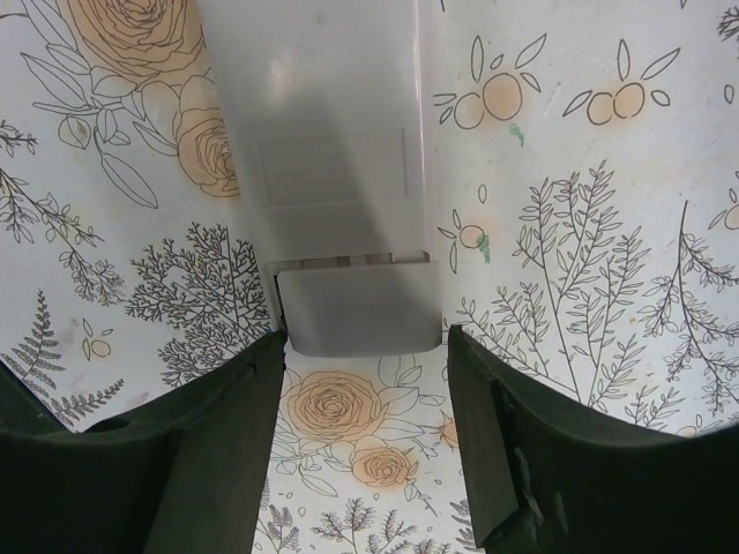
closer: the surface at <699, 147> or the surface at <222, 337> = the surface at <699, 147>
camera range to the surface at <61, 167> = 13 cm
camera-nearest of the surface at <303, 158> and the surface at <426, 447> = the surface at <303, 158>
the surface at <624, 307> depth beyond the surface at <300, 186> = 4 cm
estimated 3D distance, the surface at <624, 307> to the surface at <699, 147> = 6 cm
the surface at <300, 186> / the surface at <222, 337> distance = 7 cm
